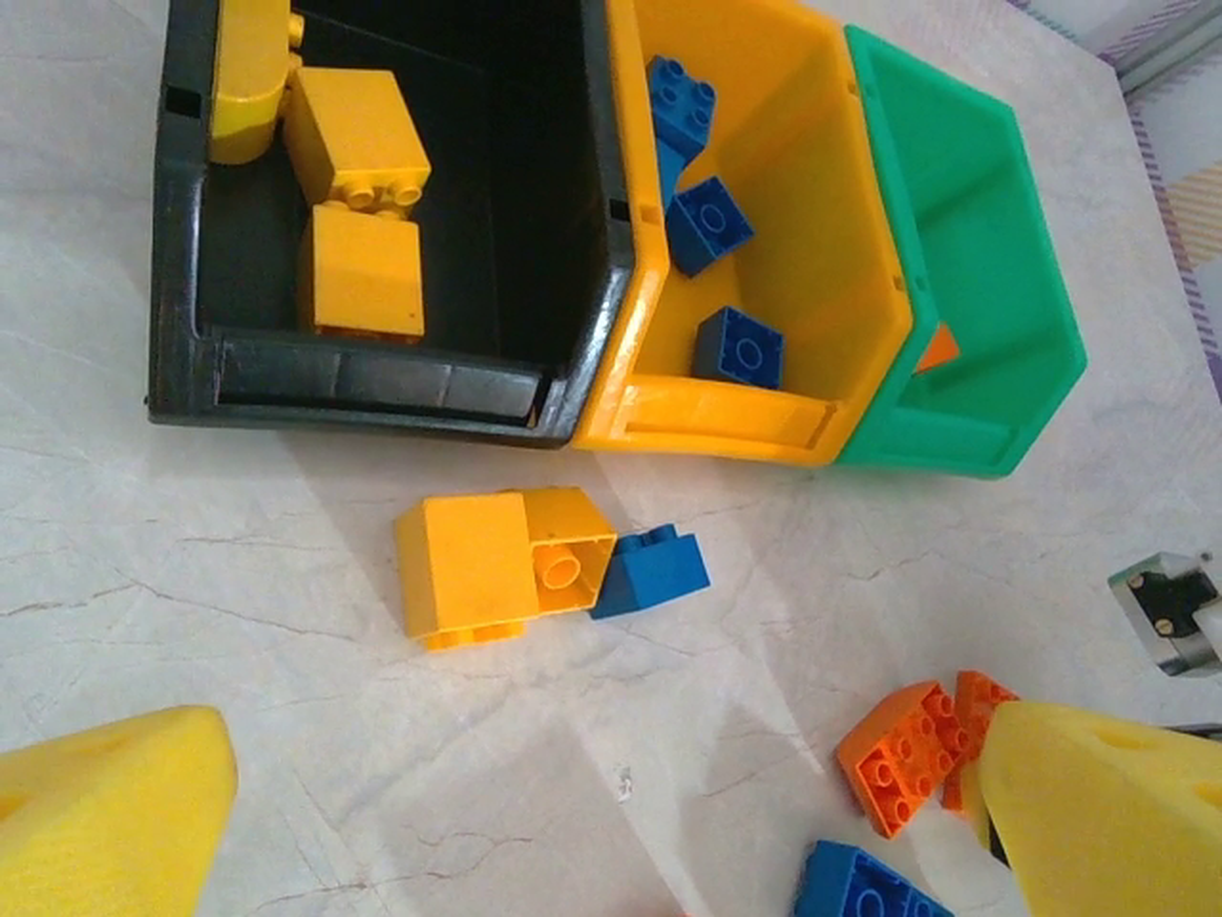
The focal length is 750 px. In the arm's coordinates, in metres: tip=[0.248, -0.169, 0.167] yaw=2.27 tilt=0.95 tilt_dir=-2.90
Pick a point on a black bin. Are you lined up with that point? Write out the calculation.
Black bin: at (365, 383)
Going straight down, the gripper lands at: (329, 747)
Error right in the picture ≈ -0.010 m (measured parallel to the ground, though from here the point appears right of the landing spot)
Error up in the picture ≈ 0.095 m
Picture right, in the arm's axes = (cos(yaw), sin(yaw)) = (cos(2.27), sin(2.27)) = (-0.644, 0.765)
Picture up, in the arm's axes = (-sin(yaw), cos(yaw)) = (-0.765, -0.644)
Move = error right * picture right + error up * picture up = -0.010 * (-0.644, 0.765) + 0.095 * (-0.765, -0.644) = (-0.066, -0.069) m
Target = tip + move = (0.248, -0.169) + (-0.066, -0.069) = (0.182, -0.238) m
Length of the move = sqrt((-0.066)^2 + (-0.069)^2) = 0.095 m
Lined up (within 0.02 m)? 0.095 >= 0.02, so no
